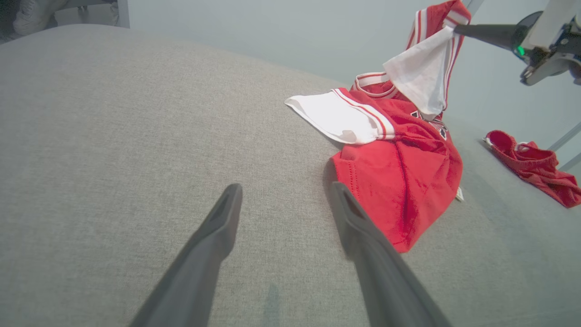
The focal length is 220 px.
How far from the camera would you say the surface at [233, 33] is in inches? Answer: 26.8 inches
How far from the camera would you say the jersey located at [403, 182] is in inches? Answer: 8.7 inches
How far from the camera would you say the surface at [168, 92] is in inches? Answer: 9.9 inches
